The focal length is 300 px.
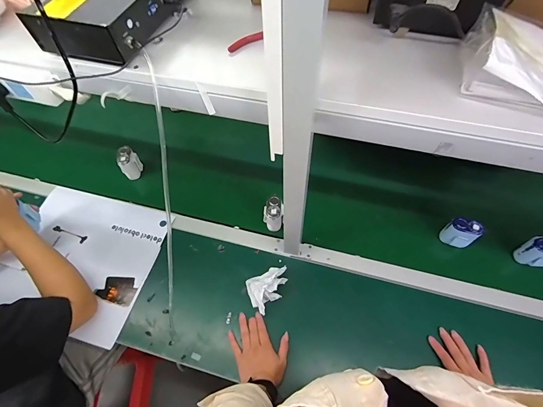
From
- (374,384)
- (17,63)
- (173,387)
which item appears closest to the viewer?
(374,384)

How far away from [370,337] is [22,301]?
0.718 m

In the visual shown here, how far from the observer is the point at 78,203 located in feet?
2.862

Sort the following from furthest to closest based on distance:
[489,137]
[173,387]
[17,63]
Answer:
[173,387]
[17,63]
[489,137]

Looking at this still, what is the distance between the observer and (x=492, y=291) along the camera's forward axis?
27.23 inches

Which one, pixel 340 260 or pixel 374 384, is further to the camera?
pixel 340 260

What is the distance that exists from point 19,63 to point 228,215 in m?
0.528

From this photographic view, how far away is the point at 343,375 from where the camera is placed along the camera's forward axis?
303mm

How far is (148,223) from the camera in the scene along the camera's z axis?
823mm

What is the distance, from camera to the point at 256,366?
604 millimetres

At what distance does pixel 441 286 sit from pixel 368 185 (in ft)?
1.062

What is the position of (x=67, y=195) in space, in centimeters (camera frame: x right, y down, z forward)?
(-61.4, -2.5, 89.2)

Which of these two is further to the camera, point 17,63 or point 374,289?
point 374,289

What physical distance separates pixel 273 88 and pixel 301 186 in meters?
0.188

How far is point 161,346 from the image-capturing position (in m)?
0.659

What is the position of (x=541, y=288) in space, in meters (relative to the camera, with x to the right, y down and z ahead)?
(0.721, 0.227, 0.793)

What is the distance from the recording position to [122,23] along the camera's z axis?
1.377ft

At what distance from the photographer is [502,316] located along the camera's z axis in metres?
0.649

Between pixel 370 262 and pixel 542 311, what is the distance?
38.5 cm

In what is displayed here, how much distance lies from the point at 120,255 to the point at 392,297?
696 mm

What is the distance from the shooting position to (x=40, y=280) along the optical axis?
2.089ft

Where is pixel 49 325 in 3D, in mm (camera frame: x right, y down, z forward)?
(-440, 241, 588)

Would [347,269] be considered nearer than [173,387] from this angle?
Yes
